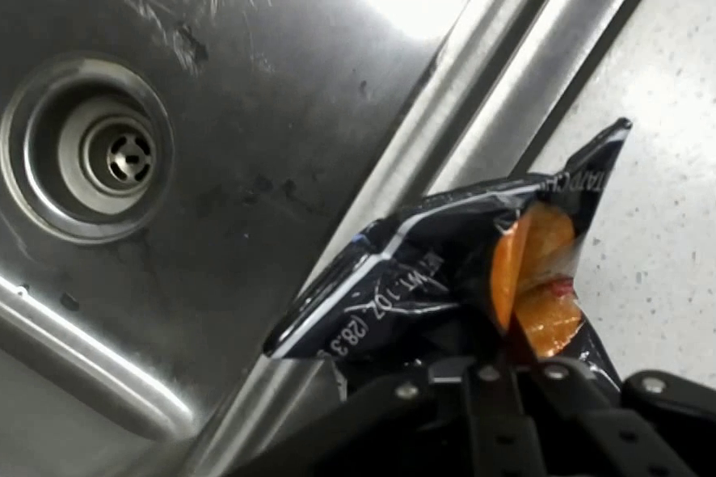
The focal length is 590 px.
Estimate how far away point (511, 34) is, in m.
0.22
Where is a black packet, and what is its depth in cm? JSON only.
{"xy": [393, 310], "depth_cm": 15.2}
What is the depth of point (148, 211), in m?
0.38
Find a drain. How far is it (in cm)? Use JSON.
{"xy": [83, 128], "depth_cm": 40.2}
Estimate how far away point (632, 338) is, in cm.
23.1
